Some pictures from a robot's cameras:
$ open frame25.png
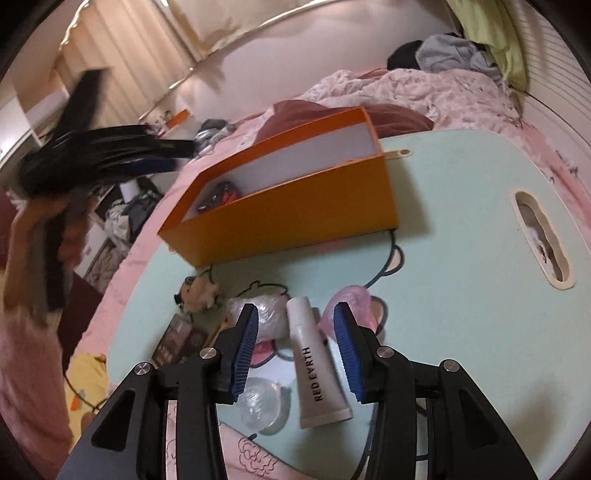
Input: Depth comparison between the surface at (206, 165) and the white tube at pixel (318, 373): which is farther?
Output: the surface at (206, 165)
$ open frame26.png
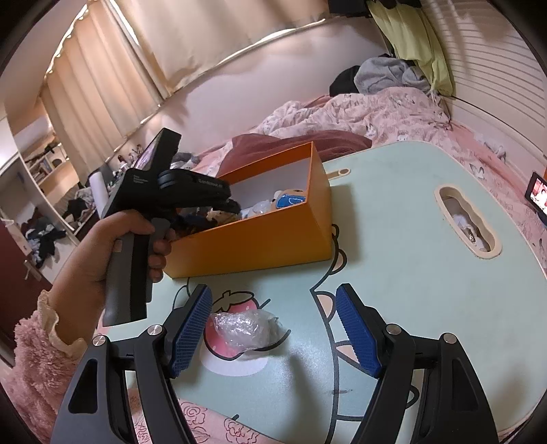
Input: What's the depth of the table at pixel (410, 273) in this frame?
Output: 13.9 cm
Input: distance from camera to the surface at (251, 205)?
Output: 31.5 cm
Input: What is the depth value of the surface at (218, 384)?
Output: 13.9 cm
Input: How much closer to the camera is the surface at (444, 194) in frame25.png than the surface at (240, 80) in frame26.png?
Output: 92.5 cm
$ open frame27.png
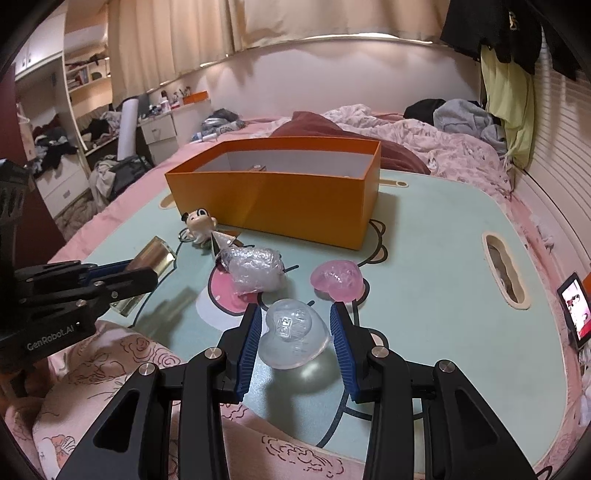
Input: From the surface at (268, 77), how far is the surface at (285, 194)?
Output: 147.5 cm
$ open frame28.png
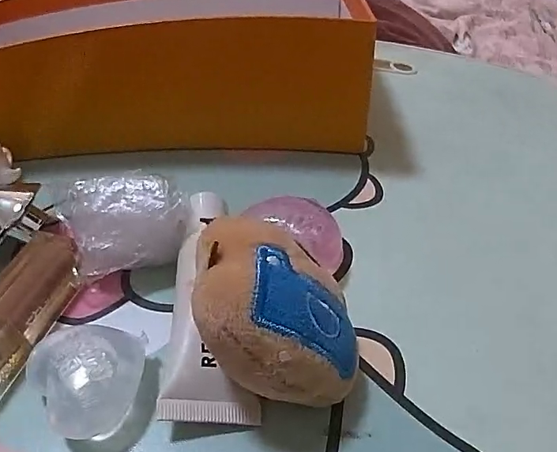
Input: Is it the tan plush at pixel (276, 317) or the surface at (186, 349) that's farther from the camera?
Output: the surface at (186, 349)
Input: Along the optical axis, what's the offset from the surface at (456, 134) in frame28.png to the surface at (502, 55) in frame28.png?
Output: 40.8 cm
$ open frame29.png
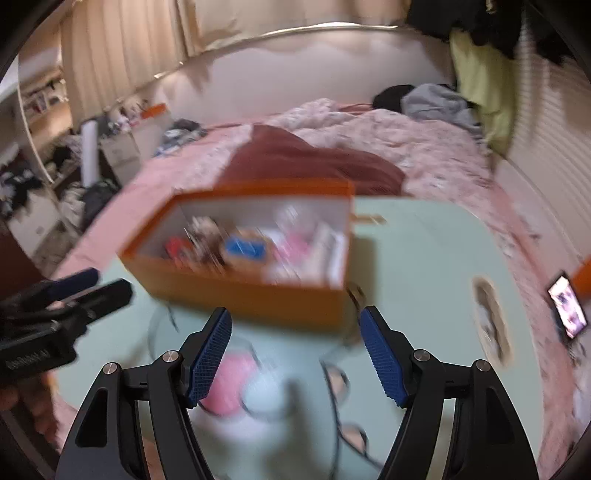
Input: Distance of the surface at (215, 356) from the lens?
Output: 8.6 cm
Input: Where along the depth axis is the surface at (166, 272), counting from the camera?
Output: 17.7 cm
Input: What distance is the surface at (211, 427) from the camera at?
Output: 12.9 cm
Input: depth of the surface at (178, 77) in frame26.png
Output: 106.8 cm
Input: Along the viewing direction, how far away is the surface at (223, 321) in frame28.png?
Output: 10.4 cm
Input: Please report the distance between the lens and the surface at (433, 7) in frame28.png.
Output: 78.6 cm
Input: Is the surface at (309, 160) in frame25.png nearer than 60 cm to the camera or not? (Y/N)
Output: Y
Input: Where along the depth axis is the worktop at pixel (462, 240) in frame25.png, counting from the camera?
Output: 13.7 cm
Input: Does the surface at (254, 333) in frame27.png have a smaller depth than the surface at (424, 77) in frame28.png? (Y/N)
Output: Y
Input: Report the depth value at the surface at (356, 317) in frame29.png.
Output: 18.5 cm
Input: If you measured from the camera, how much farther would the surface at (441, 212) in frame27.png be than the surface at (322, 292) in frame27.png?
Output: 6.0 cm
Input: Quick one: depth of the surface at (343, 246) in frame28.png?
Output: 18.3 cm
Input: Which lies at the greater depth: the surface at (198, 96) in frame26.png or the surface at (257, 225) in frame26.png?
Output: the surface at (198, 96) in frame26.png
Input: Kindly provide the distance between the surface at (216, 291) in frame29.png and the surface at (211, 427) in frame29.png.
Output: 11.5 cm
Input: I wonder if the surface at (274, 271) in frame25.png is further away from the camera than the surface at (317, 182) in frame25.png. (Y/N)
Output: Y
